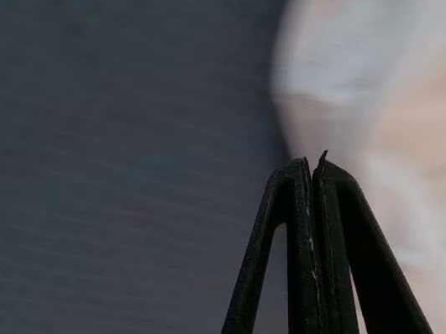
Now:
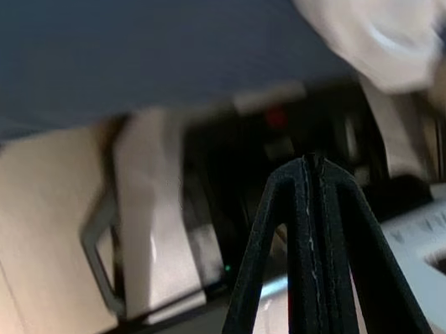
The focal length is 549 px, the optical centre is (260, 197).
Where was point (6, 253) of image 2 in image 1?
hidden
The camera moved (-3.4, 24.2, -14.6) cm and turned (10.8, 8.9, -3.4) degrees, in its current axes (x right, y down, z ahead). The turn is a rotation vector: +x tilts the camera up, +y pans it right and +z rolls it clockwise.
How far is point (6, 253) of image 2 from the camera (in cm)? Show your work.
Same point in image 1: hidden, so can't triangulate
Depth by eye ~ 91.6 cm
